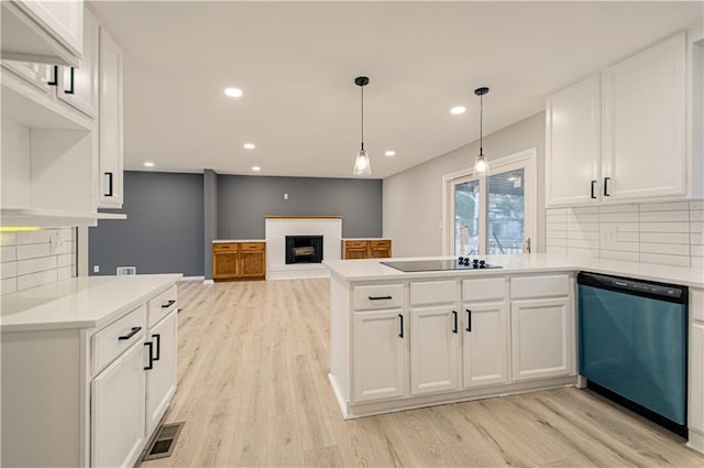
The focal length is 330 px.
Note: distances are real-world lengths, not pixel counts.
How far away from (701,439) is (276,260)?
22.4 ft

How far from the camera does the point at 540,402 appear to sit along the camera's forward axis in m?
2.23

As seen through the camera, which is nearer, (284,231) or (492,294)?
(492,294)

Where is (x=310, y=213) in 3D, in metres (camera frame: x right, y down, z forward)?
(-1.02, -0.52, 8.05)

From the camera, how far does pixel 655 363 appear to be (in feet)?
6.23

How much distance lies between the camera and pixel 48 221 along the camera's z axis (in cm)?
151

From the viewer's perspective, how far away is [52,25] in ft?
3.35

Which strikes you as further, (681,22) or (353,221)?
(353,221)

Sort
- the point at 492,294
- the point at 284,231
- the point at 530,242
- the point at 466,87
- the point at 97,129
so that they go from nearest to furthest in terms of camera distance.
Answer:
the point at 97,129
the point at 492,294
the point at 466,87
the point at 530,242
the point at 284,231

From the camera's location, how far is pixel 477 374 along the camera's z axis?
7.35 feet

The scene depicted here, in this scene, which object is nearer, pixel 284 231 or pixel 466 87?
pixel 466 87

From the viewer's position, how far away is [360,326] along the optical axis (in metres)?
2.03

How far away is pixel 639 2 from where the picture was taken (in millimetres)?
1754

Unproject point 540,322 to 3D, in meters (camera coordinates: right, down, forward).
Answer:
(1.36, 0.63, 2.35)

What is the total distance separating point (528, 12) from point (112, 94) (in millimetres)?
2505

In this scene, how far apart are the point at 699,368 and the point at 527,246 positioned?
6.39 ft

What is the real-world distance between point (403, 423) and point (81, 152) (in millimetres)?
2364

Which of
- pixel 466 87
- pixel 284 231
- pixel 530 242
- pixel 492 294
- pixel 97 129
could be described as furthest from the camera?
pixel 284 231

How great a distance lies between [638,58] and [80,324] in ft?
11.3

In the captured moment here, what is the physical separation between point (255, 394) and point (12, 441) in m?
1.39

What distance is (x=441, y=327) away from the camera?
2168 mm

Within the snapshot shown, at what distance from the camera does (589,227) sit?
2.86 metres

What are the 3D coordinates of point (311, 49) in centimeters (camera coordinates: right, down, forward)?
(-27, -123, 217)
